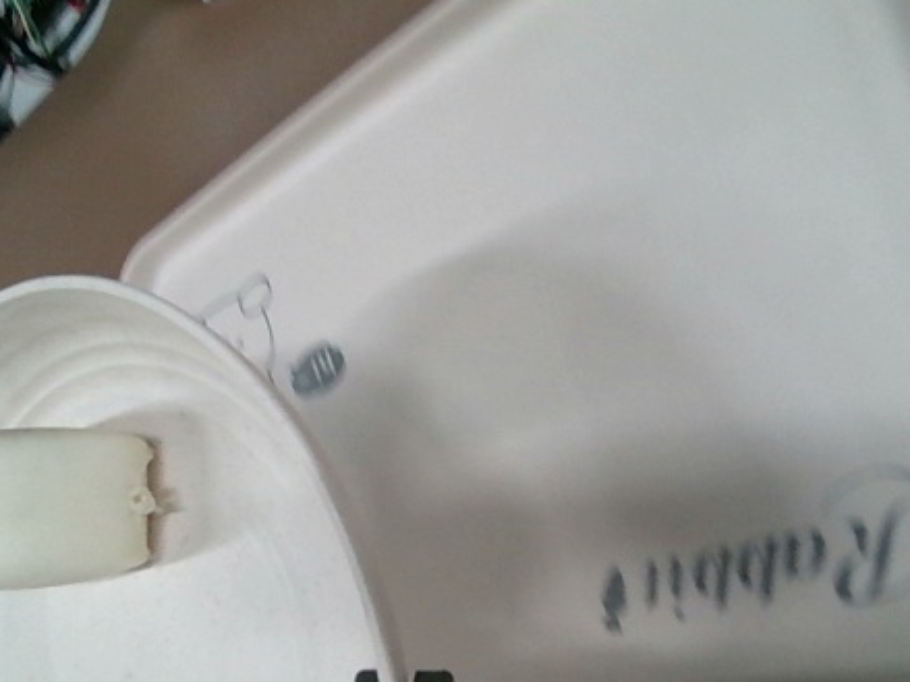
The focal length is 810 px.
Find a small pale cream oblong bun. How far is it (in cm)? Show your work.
Position in the image: (25, 504)
Opposite edges: (30, 430), (30, 585)
Apparent span = 585 - 430 = 155 px
Real span ≈ 3.7 cm
Depth = focal length × real span / apparent span = 810 × 3.7 / 155 = 19.3 cm
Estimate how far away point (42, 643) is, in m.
0.237
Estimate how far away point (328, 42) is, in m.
0.277
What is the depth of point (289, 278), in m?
0.287
